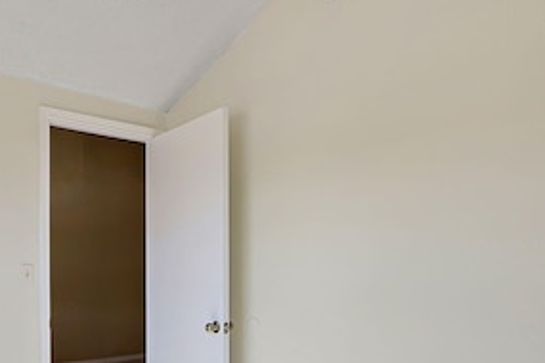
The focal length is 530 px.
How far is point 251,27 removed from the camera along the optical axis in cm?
311

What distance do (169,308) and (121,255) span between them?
4.06 m

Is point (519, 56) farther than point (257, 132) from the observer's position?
No

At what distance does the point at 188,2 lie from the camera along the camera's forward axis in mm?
2817

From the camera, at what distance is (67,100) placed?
292cm

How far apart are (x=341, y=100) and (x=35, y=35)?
1.51 m

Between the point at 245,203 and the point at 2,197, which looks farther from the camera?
the point at 245,203

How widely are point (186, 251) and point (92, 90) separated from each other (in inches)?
42.0

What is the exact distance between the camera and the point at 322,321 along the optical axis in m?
2.65

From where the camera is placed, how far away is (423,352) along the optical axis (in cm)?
235

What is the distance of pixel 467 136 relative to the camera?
7.77ft

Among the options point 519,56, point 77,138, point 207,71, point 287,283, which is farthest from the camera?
point 77,138

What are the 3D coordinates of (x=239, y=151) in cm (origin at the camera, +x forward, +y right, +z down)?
(307, -20, -15)

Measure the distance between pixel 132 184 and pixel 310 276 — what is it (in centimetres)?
491

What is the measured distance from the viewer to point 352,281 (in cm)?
258

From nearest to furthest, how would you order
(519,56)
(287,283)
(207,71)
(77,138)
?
(519,56) → (287,283) → (207,71) → (77,138)

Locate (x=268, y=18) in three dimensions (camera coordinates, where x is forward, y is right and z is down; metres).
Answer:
(3.04, -0.06, -0.84)

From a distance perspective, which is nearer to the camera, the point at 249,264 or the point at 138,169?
the point at 249,264

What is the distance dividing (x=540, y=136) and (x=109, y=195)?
5591 mm

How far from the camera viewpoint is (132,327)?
687 cm

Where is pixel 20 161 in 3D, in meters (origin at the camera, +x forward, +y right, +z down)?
(2.65, -1.33, -0.11)

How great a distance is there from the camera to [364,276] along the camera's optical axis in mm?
2549

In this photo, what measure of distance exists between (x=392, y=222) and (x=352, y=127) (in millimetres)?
491
